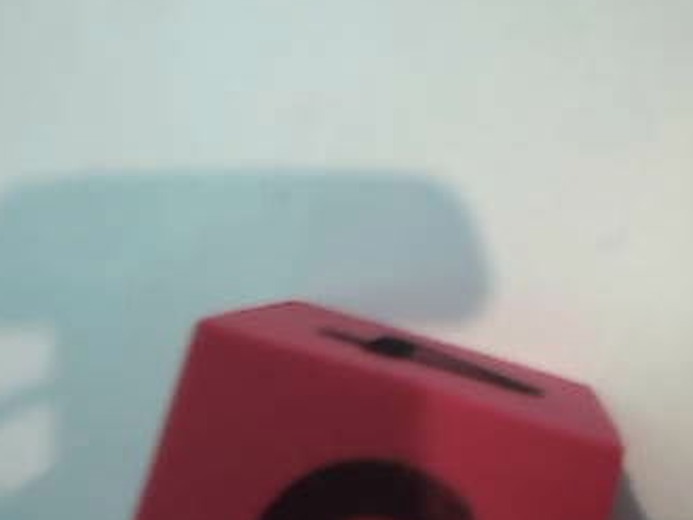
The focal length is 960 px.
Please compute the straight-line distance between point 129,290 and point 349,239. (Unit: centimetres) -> 3.8 centimetres
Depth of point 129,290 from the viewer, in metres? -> 0.165 metres
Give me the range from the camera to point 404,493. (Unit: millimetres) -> 106 millimetres
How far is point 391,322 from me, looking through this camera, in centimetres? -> 15.8 centimetres
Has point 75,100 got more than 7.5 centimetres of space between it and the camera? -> yes
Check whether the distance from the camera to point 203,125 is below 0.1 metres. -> no
